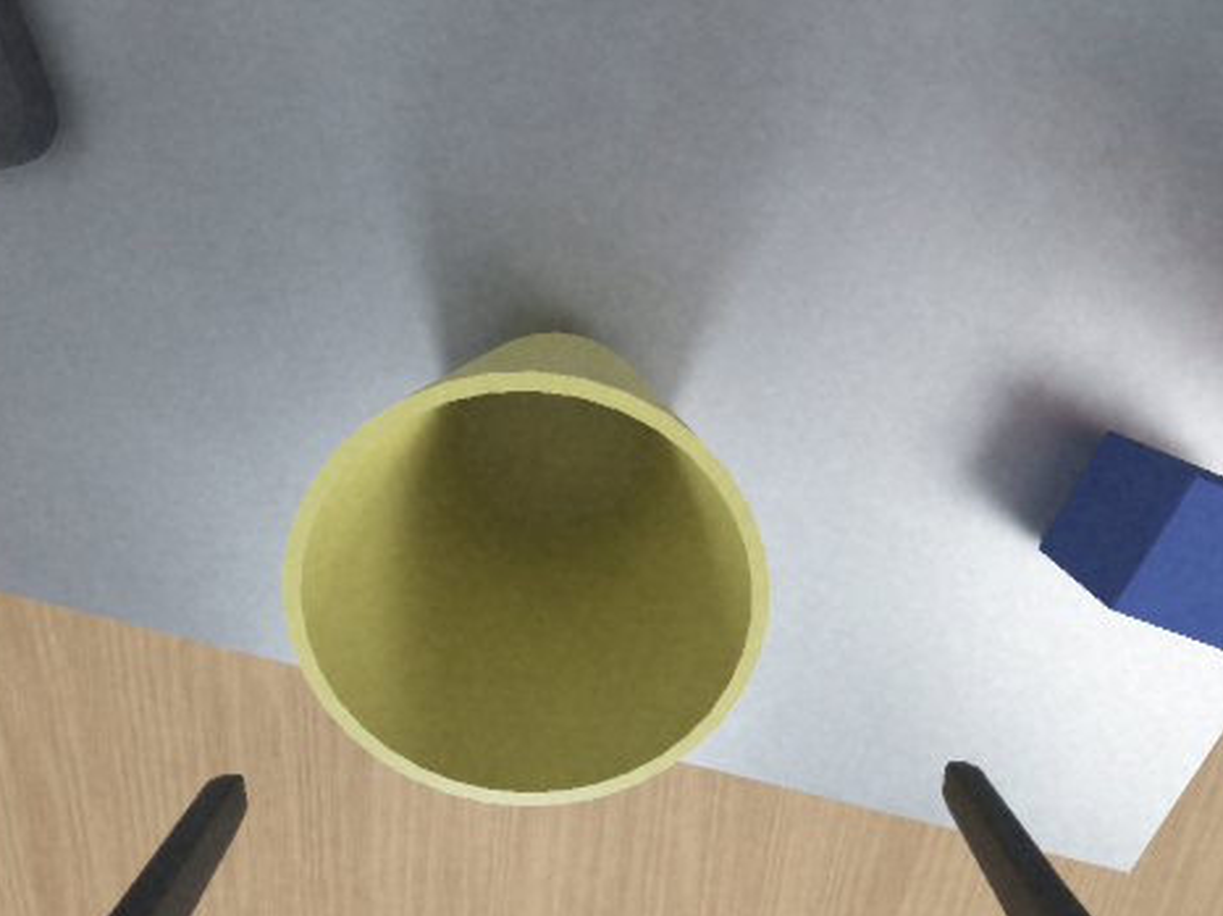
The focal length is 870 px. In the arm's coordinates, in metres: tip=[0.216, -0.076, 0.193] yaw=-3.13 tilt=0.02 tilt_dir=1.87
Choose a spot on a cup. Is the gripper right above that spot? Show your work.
Cup: at (526, 581)
Spot straight below the gripper: (595, 411)
Error right in the image: about -0.018 m
Error up in the image: about -0.037 m
Image right, in the arm's axes = (cos(yaw), sin(yaw)) = (cos(-3.13), sin(-3.13)) = (-1.000, -0.012)
Image up, in the arm's axes = (-sin(yaw), cos(yaw)) = (0.012, -1.000)
Move = error right * image right + error up * image up = -0.018 * (-1.000, -0.012) + (-0.037) * (0.012, -1.000) = (0.018, 0.037) m
Target = tip + move = (0.216, -0.076) + (0.018, 0.037) = (0.234, -0.039) m
Length of the move = sqrt(0.018^2 + 0.037^2) = 0.041 m
Lined up (within 0.02 m)? 0.041 >= 0.02, so no
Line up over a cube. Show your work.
Cube: at (1174, 544)
Spot straight below the gripper: (595, 411)
Error right in the image: about 0.148 m
Error up in the image: about -0.025 m
Image right, in the arm's axes = (cos(yaw), sin(yaw)) = (cos(-3.13), sin(-3.13)) = (-1.000, -0.012)
Image up, in the arm's axes = (-sin(yaw), cos(yaw)) = (0.012, -1.000)
Move = error right * image right + error up * image up = 0.148 * (-1.000, -0.012) + (-0.025) * (0.012, -1.000) = (-0.148, 0.023) m
Target = tip + move = (0.216, -0.076) + (-0.148, 0.023) = (0.068, -0.053) m
Length of the move = sqrt((-0.148)^2 + 0.023^2) = 0.150 m
Lined up before moving (within 0.02 m)? 0.150 >= 0.02, so no
